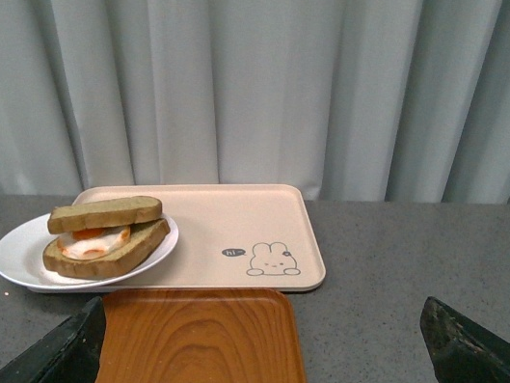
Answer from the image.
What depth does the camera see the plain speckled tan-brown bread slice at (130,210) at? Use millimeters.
466
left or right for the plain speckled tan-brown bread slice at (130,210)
left
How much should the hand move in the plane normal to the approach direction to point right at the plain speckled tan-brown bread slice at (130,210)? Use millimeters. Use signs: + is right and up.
(-123, -154)
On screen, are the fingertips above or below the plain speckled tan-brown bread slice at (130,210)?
below
